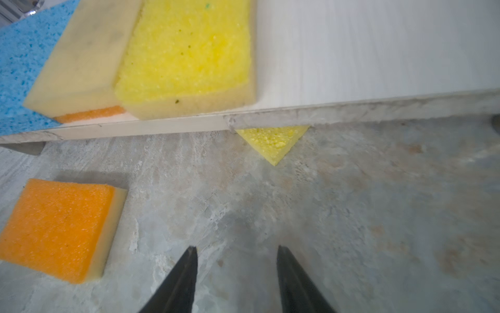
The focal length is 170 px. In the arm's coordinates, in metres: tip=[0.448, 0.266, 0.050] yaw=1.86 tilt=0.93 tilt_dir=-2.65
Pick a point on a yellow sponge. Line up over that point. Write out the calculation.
Yellow sponge: at (186, 71)
Going straight down, the gripper lands at: (247, 253)
Gap right in the picture ≈ -0.008 m
Gap up in the picture ≈ 0.071 m
Picture right, in the arm's axes = (cos(yaw), sin(yaw)) = (cos(1.86), sin(1.86)) = (-0.285, 0.958)
Picture up, in the arm's axes = (-sin(yaw), cos(yaw)) = (-0.958, -0.285)
Move = gap right * picture right + gap up * picture up = -0.008 * (-0.285, 0.958) + 0.071 * (-0.958, -0.285) = (-0.066, -0.028) m
Target = tip + move = (0.448, 0.266) + (-0.066, -0.028) = (0.382, 0.238) m
Length of the move = sqrt((-0.066)^2 + (-0.028)^2) = 0.072 m
Lined up to begin with (within 0.02 m)? 0.072 >= 0.02, so no
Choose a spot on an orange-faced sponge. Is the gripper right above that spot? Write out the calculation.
Orange-faced sponge: at (58, 234)
Going straight down, the gripper lands at: (247, 253)
Gap right in the picture ≈ -0.160 m
Gap up in the picture ≈ 0.013 m
Picture right, in the arm's axes = (cos(yaw), sin(yaw)) = (cos(1.86), sin(1.86)) = (-0.285, 0.958)
Picture up, in the arm's axes = (-sin(yaw), cos(yaw)) = (-0.958, -0.285)
Move = gap right * picture right + gap up * picture up = -0.160 * (-0.285, 0.958) + 0.013 * (-0.958, -0.285) = (0.033, -0.157) m
Target = tip + move = (0.448, 0.266) + (0.033, -0.157) = (0.481, 0.109) m
Length of the move = sqrt(0.033^2 + (-0.157)^2) = 0.160 m
Lined up (within 0.02 m)? 0.160 >= 0.02, so no
